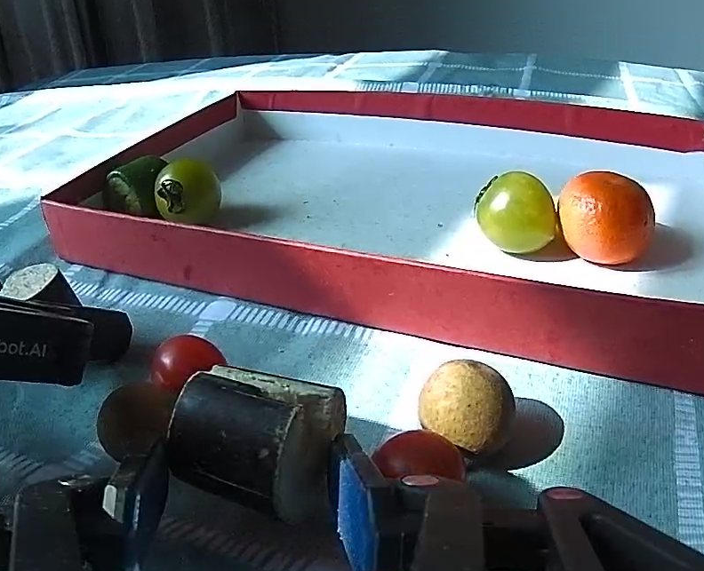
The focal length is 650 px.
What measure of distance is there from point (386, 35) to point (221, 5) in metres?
0.350

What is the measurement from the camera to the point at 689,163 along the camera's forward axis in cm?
33.3

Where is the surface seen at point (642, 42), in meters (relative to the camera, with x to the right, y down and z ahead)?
(0.502, -0.402, 0.998)

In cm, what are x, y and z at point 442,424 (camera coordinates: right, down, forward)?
(2.5, 3.8, 18.0)

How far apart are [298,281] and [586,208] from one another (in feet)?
0.400

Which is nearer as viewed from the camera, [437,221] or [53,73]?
[437,221]

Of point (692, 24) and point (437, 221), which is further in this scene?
point (692, 24)

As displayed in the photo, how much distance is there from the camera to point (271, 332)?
25.0 cm

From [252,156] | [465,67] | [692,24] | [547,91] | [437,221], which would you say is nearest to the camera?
[437,221]

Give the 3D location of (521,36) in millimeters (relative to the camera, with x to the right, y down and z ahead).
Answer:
(316, -442, 1117)

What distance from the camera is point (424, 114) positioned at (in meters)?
0.391

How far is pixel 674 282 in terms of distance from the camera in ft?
0.842

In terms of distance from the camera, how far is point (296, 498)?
133mm

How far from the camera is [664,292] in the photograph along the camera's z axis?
0.252 metres

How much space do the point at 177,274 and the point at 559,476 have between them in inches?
6.89

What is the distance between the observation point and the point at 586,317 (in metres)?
0.202

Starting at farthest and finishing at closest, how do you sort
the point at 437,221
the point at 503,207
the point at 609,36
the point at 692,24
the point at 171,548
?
the point at 609,36 > the point at 692,24 > the point at 437,221 > the point at 503,207 > the point at 171,548

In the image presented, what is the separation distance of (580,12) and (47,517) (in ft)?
3.821

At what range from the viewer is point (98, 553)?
0.090 metres

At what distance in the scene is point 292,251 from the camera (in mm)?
239

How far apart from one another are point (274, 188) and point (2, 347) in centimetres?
21.7

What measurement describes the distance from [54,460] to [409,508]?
5.48 inches

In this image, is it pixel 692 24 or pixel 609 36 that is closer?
pixel 692 24
